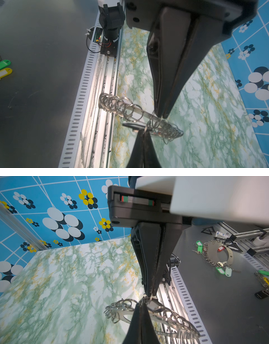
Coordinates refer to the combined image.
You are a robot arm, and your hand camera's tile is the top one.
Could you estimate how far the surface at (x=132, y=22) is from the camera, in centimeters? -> It's 9.0 cm away.
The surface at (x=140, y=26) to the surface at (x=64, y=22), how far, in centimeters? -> I'd say 51.5 cm.
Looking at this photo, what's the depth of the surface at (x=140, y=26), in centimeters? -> 9.4 cm.
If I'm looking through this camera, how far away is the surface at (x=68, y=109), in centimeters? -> Roughly 31.3 cm.
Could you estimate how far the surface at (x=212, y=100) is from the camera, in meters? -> 0.485 m from the camera.
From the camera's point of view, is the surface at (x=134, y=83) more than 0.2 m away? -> yes
